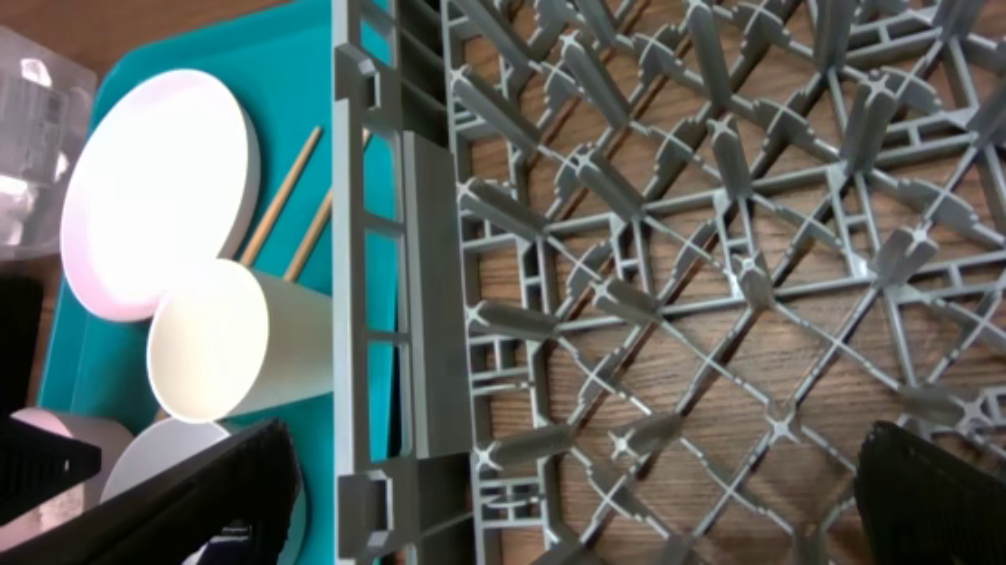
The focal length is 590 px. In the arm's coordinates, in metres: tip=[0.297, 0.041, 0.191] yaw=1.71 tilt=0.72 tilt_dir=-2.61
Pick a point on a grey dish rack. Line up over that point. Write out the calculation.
Grey dish rack: at (431, 502)
Where the gripper would land: (708, 399)
Gap right in the picture ≈ -0.120 m
Gap up in the picture ≈ -0.046 m
Picture right, in the arm's axes = (cos(yaw), sin(yaw)) = (cos(1.71), sin(1.71)) = (-0.139, 0.990)
Picture up, in the arm's axes = (-sin(yaw), cos(yaw)) = (-0.990, -0.139)
Move = gap right · picture right + gap up · picture up = -0.120 · (-0.139, 0.990) + (-0.046) · (-0.990, -0.139) = (0.062, -0.112) m
Goal = tip + move = (0.297, 0.041) + (0.062, -0.112) = (0.359, -0.071) m
Distance to move = √(0.062² + (-0.112)²) = 0.128 m
Lined up already (within 0.02 m)? 0.128 ≥ 0.02, so no
